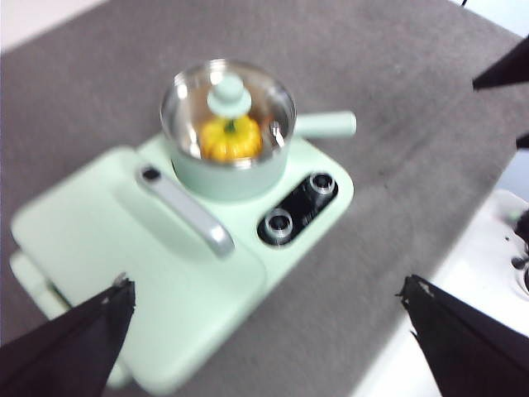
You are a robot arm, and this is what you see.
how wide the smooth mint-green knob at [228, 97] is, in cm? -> Roughly 4.2cm.
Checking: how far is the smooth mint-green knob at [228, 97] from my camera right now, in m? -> I'd say 0.403m.
